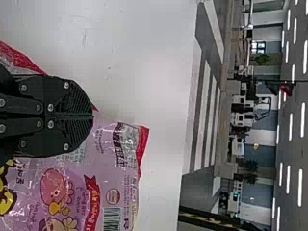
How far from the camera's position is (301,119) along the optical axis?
7.74 metres

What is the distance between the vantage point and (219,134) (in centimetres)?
669.9

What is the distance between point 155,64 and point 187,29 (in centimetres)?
22.6

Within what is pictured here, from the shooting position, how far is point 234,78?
6.77 meters

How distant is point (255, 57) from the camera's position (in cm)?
1402.1

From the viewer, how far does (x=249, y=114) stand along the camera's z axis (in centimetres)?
925.7

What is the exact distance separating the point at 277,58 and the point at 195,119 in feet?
41.98

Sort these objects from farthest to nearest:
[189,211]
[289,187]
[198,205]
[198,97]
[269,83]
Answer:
[289,187] → [269,83] → [198,205] → [198,97] → [189,211]

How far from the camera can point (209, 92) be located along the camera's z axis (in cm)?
475.1

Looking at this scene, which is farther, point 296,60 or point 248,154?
point 248,154

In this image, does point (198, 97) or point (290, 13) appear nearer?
point (198, 97)

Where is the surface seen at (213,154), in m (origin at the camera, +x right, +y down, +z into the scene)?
(1.683, 1.109, 5.921)

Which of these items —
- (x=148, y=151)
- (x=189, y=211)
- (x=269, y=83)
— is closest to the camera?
(x=148, y=151)

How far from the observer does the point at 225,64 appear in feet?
21.47

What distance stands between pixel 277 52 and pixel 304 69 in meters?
6.67

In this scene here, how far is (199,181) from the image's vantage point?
4.50m

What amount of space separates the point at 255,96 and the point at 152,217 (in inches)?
411.54

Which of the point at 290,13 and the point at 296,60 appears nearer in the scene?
the point at 296,60

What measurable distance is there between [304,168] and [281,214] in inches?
181.48

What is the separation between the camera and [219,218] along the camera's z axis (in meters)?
2.39

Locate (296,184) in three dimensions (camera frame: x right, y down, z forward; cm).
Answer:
(549.7, 265.0, 789.6)

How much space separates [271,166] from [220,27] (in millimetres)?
11127

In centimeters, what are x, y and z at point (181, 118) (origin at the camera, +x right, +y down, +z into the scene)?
(7.6, 0.9, 57.7)
